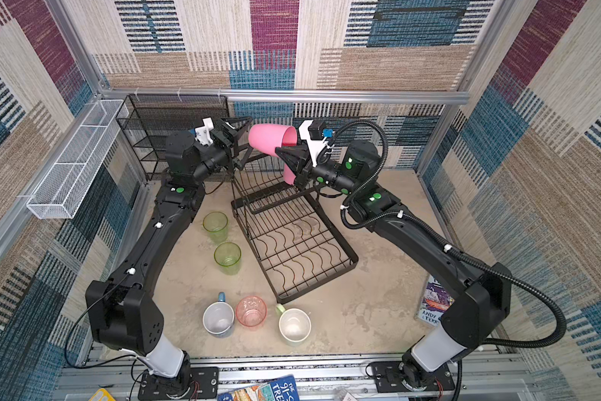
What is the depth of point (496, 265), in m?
0.457
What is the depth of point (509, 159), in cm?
80.2
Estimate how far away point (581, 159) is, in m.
0.615
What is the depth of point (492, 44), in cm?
84.5
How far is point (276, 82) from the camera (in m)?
0.963
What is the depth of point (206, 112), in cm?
103.6
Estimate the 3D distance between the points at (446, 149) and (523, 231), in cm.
42.4
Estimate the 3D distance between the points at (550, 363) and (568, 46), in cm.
74.2
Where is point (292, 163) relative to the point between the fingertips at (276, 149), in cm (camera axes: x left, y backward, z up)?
-3.6, 0.1, -3.2
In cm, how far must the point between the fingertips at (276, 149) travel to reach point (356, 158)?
20.4
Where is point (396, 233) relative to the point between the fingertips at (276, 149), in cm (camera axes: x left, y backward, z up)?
-21.9, 13.7, -18.1
